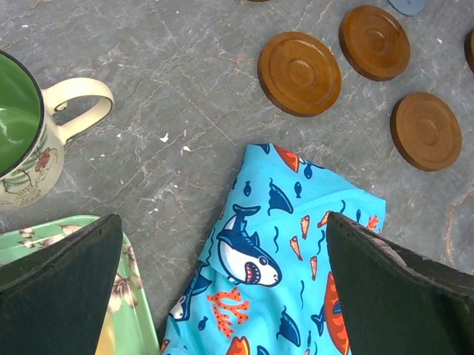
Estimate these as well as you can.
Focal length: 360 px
Of the two objects the orange-brown ringed coaster at x=299, y=76 and the blue fish-print cloth at x=255, y=322, the closer one to the fingertips is the blue fish-print cloth.
The gripper lines up with the ringed brown wooden coaster at x=425, y=127 by moving to the right.
The ringed brown wooden coaster at x=425, y=127 is the target; the vertical direction the blue fish-print cloth at x=255, y=322 needs to travel in the image is up.
